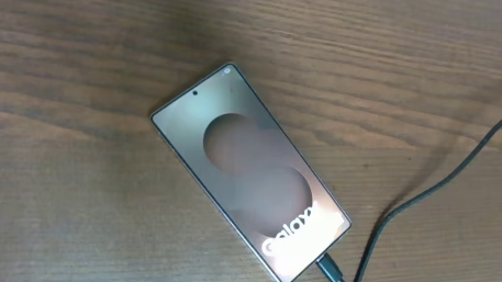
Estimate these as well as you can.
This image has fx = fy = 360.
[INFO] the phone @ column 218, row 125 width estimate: 7.7 centimeters.
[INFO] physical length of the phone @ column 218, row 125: 16.2 centimeters.
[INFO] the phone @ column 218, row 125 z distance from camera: 26.5 centimeters.
